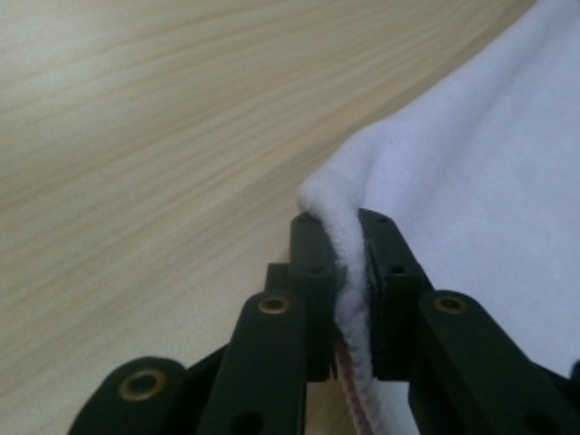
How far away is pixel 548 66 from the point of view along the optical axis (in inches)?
9.69

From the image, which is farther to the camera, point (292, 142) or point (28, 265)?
point (292, 142)

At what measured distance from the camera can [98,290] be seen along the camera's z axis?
0.384ft

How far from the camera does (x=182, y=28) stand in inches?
7.39

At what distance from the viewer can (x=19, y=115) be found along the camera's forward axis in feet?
0.47

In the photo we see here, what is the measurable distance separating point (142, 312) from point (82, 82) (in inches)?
3.86

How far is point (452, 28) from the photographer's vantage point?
252 mm

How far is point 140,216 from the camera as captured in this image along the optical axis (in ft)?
0.43

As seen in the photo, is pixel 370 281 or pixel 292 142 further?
pixel 292 142

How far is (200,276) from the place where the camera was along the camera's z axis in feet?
0.41

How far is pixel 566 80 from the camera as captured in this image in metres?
0.24

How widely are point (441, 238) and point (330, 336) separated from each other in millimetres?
92

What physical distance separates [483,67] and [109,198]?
200mm

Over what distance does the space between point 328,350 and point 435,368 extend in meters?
0.03

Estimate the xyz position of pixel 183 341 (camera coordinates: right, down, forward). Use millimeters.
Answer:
(-31, 36, 115)

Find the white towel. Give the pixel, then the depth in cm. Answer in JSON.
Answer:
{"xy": [531, 182], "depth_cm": 18.7}

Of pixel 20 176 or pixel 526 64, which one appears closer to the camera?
pixel 20 176

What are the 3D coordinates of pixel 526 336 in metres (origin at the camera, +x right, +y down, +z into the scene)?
(0.082, 0.041, 0.134)
